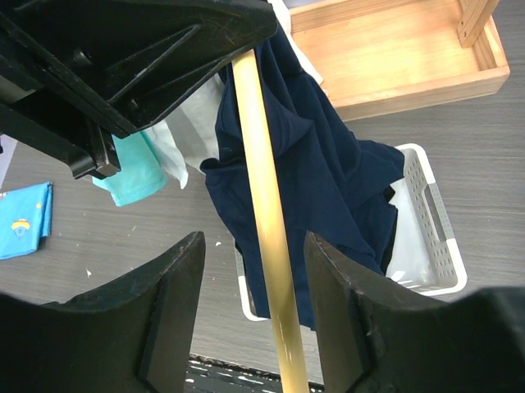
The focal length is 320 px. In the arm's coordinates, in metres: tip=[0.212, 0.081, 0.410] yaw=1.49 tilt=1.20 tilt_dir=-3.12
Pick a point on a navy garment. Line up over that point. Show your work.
Navy garment: at (334, 176)
Spot straight below the gripper: (319, 284)
Offset right in the image ≈ 0.037 m
Offset up in the image ≈ 0.110 m
Image right, in the arm's axes = (cos(yaw), sin(yaw)) = (cos(1.49), sin(1.49)) = (0.081, 0.997)
Image up, in the arm's axes = (-sin(yaw), cos(yaw)) = (-0.997, 0.081)
Move = offset right * image right + offset up * image up = 0.037 * (0.081, 0.997) + 0.110 * (-0.997, 0.081) = (-0.107, 0.046) m
Target = tip + move = (0.212, 0.081) + (-0.107, 0.046) = (0.105, 0.127) m
Distance to move = sqrt((-0.107)^2 + 0.046^2) = 0.116 m
Lined up to begin with (within 0.02 m)? 0.116 >= 0.02, so no
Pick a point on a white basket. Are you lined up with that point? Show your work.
White basket: at (427, 265)
Spot straight below the gripper: (319, 284)
Offset right in the image ≈ 0.165 m
Offset up in the image ≈ 0.024 m
Image right, in the arm's axes = (cos(yaw), sin(yaw)) = (cos(1.49), sin(1.49)) = (0.081, 0.997)
Image up, in the arm's axes = (-sin(yaw), cos(yaw)) = (-0.997, 0.081)
Move = offset right * image right + offset up * image up = 0.165 * (0.081, 0.997) + 0.024 * (-0.997, 0.081) = (-0.011, 0.166) m
Target = tip + move = (0.212, 0.081) + (-0.011, 0.166) = (0.201, 0.247) m
Distance to move = sqrt((-0.011)^2 + 0.166^2) = 0.166 m
Lined up (within 0.02 m)? 0.166 >= 0.02, so no
